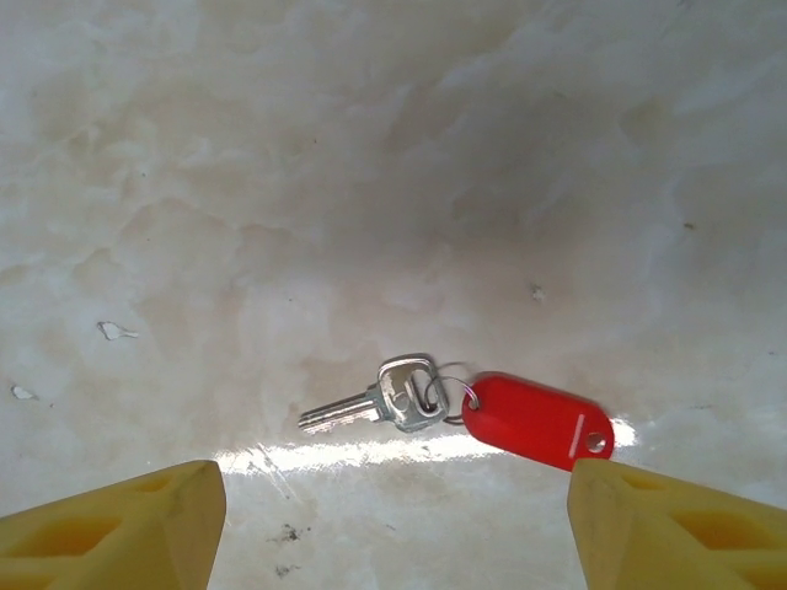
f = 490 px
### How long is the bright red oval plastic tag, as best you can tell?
I make the bright red oval plastic tag about 4.8 centimeters.

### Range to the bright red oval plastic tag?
15.2 centimeters or so.

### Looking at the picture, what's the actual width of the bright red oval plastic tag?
That'd be about 2.2 centimeters.

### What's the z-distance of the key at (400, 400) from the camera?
16.4 centimeters or so.

